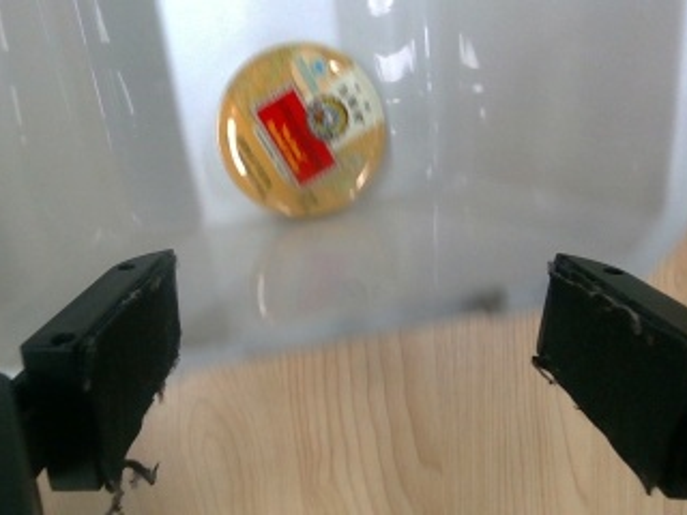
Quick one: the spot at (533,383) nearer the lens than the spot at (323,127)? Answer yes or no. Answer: No
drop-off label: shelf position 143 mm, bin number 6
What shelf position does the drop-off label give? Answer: The label gives a shelf position of 143 mm.
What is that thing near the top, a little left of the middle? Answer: It's a round, gold-coloured tin with a red rectangle on its label.
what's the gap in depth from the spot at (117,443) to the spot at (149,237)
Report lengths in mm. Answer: It's 147 mm farther away.
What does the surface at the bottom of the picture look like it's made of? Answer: Light-coloured wood
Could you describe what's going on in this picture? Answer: A round golden tin with a red patch sits in a pale, shiny container. The container rests on a light wood-grain surface, and two black gripper fingers reach in from the left and right.
